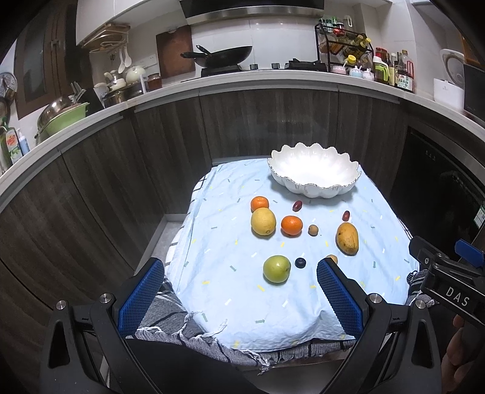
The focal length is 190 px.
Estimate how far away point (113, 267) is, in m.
0.641
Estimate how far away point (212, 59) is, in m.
0.715
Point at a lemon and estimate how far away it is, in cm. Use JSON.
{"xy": [262, 221], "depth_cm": 37.5}
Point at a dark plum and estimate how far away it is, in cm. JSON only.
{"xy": [300, 263], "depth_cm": 32.0}
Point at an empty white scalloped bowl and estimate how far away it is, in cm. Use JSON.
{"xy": [315, 172], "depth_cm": 57.5}
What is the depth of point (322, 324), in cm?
24.0
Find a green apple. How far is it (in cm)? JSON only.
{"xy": [276, 268], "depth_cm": 28.6}
